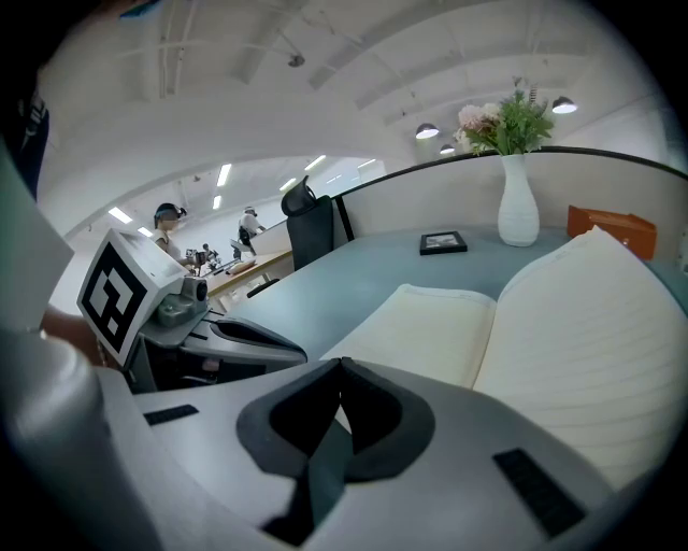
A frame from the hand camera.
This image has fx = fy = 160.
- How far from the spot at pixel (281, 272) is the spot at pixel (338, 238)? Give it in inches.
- I'd say 26.0in.
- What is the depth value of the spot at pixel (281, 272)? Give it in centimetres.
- Estimated at 129.2cm.
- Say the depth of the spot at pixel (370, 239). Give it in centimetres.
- I'd estimate 69.4cm.
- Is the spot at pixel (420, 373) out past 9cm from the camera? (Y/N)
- Y.
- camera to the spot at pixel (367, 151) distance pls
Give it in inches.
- The depth is 126.3in.
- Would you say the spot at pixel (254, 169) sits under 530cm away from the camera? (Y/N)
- Y.
